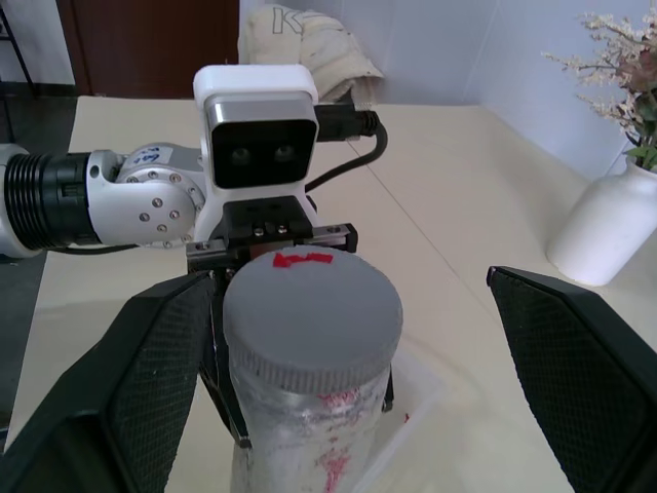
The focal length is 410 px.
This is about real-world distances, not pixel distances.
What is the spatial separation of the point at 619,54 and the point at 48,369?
512 millimetres

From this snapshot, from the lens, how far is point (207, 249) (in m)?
0.17

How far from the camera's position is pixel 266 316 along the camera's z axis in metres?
0.10

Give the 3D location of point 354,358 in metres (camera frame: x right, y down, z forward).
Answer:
(0.007, 0.027, 0.096)

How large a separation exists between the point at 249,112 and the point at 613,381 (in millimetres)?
129

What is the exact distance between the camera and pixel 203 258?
0.17 metres

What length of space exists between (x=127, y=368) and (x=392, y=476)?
0.27m

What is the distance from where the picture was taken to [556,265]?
493 millimetres

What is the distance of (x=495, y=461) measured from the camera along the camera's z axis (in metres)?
0.29

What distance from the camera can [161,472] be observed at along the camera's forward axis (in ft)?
0.23

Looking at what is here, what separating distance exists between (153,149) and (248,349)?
19.0 cm

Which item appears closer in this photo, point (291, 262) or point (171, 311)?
point (171, 311)

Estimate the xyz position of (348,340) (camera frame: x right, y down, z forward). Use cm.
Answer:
(0.6, 2.4, 10.0)

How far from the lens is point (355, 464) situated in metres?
0.12

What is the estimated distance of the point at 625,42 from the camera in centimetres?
33.2

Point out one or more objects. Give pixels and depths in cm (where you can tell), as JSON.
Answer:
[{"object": "lid", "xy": [311, 315], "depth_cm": 10.5}, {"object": "box", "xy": [427, 404]}]

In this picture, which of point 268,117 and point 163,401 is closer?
point 163,401
